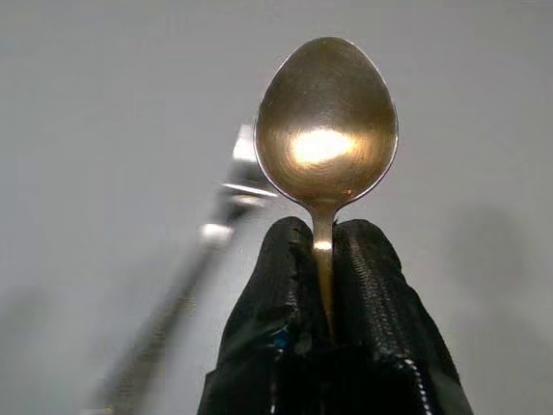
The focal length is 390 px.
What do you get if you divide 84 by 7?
Dividing 84 by 7 gives 12.
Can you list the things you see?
I see a spoon, what looks like a blurry fork, and my black gripper fingers over a plain grey surface.
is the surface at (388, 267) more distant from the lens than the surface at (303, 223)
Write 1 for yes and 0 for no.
0
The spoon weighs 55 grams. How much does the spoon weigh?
55 grams.
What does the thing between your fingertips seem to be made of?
It seems to be made of shiny metal with a slightly golden tone.
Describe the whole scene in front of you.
My two black gripper fingers are holding a shiny spoon upright by its handle, with a bright reflection in its bowl. Behind it, a blurry metal utensil that looks like a fork lies on a plain grey surface.
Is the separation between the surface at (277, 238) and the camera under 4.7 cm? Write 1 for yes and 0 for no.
0
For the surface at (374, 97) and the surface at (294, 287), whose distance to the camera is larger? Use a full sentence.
Between the surface at (374, 97) and the surface at (294, 287), the more distant from the lens is the surface at (374, 97).
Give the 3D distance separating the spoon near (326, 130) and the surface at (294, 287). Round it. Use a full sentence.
Taking depth into account, the spoon near (326, 130) and the surface at (294, 287) are 6 cm apart.
